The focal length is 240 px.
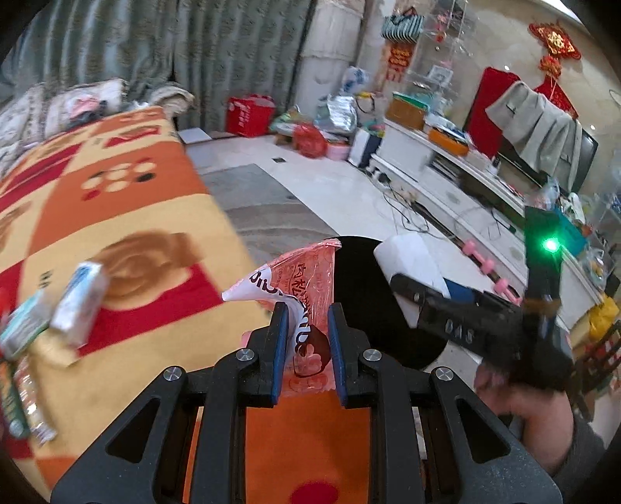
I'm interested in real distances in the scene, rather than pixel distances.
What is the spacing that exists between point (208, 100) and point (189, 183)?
1.896 meters

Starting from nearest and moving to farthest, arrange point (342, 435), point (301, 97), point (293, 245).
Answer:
point (342, 435) → point (293, 245) → point (301, 97)

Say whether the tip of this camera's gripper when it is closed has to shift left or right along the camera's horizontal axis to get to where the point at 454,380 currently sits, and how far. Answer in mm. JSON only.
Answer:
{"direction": "right", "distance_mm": 47}

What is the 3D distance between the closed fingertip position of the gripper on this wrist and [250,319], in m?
0.083

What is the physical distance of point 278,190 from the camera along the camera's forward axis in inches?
51.25

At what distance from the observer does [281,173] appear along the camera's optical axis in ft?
4.790

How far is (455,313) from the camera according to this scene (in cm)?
12.8

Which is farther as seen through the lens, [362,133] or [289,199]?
[362,133]

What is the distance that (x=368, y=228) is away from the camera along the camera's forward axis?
3.988 ft

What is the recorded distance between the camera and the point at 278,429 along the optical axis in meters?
0.134

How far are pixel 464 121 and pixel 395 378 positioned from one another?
2016 mm

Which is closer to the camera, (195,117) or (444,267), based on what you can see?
(444,267)

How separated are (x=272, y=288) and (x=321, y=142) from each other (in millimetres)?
1845

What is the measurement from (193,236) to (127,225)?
0.327 feet

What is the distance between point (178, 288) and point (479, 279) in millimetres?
1463

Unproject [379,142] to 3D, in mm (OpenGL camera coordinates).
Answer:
(552, 853, -1639)

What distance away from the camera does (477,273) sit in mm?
1163

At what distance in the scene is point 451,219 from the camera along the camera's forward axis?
133.3 centimetres

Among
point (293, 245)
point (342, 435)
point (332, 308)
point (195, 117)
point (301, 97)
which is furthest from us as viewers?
point (301, 97)

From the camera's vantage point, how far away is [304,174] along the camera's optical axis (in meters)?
1.518

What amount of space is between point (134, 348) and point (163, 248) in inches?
4.62

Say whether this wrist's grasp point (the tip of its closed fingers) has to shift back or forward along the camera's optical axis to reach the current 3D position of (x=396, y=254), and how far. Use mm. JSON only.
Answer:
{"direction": "forward", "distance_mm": 80}

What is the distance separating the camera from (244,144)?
1758mm

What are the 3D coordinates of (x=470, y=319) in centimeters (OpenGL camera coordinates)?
(10.2, -4.1, -12.0)

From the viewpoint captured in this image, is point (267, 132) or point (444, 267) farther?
point (267, 132)

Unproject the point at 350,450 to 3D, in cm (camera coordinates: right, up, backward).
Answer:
(3.2, -14.4, -12.9)

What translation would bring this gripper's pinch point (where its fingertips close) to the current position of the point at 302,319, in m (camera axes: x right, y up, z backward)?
(-0.002, 0.001, 0.013)
